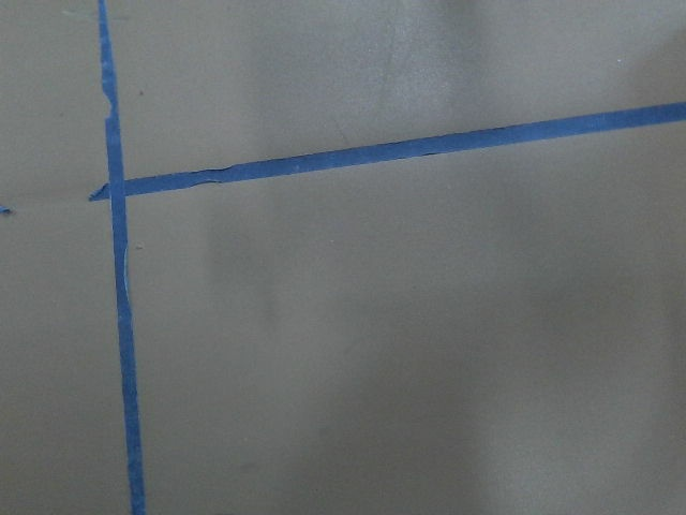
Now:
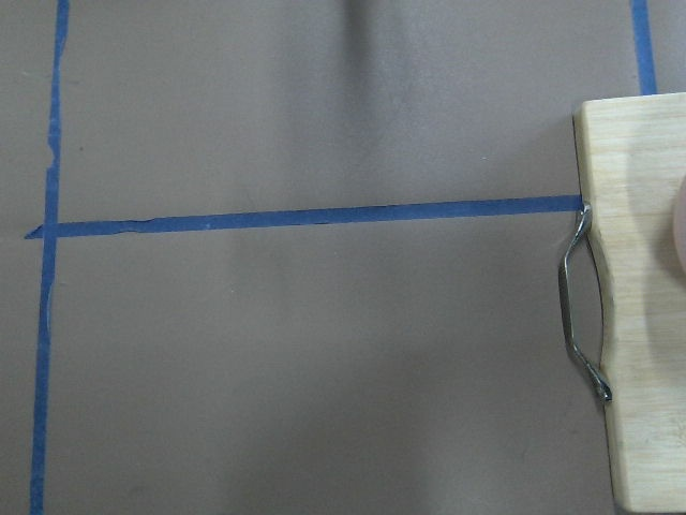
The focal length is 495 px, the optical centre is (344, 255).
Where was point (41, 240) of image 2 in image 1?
[108, 201]
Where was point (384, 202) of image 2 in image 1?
[502, 123]
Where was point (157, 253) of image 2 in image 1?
[241, 205]
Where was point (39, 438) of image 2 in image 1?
[131, 418]
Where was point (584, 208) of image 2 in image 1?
out of view
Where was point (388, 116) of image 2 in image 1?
[499, 21]
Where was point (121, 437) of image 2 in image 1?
[223, 411]
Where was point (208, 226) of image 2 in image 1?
[297, 169]
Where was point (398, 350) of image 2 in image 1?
[532, 292]
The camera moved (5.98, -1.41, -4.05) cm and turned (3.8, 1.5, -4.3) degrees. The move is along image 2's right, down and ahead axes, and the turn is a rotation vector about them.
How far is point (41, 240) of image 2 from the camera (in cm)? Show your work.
In image 1: (108, 201)
Lens distortion: small
Without the rotation = (108, 201) rotated by (-3.8, -1.5, 4.3) degrees = (97, 215)
Parallax in x = 97 − 41 = 56 px
Pixels from centre = 97 − 344 = -247 px
Depth = (focal length × move right − pixels from centre × move ahead) / parallax = (495 × 5.98 − (-247) × (-4.05)) / 56 = (2960.1 − 1000.35) / 56 = 1959.75 / 56 = 35.0 cm
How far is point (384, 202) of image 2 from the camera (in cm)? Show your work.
In image 1: (502, 123)
Lens distortion: small
Without the rotation = (502, 123) rotated by (-3.8, -1.5, 4.3) degrees = (494, 170)
Parallax in x = 494 − 384 = 110 px
Pixels from centre = 494 − 344 = 150 px
Depth = (focal length × move right − pixels from centre × move ahead) / parallax = (495 × 5.98 − 150 × (-4.05)) / 110 = (2960.1 − (-607.5)) / 110 = 3567.6 / 110 = 32.4 cm
